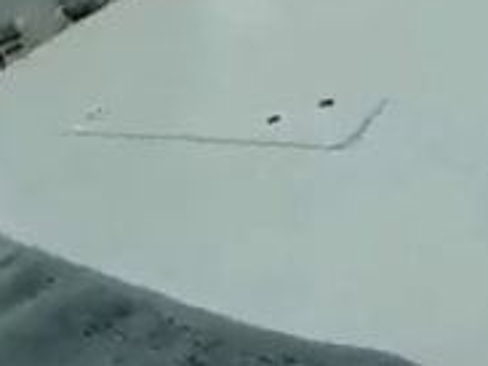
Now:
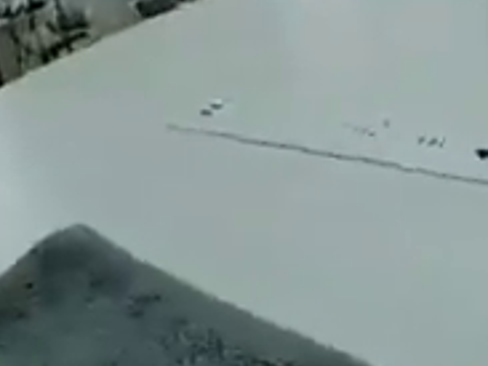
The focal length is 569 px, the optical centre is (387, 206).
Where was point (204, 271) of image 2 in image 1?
[73, 238]
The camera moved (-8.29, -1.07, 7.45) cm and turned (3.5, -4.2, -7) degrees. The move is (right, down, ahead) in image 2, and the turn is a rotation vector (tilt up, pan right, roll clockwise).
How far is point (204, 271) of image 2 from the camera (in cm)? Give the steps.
Same point in image 1: (73, 238)
Lens distortion: too large to triangulate
Estimated depth ≈ 22.0 cm
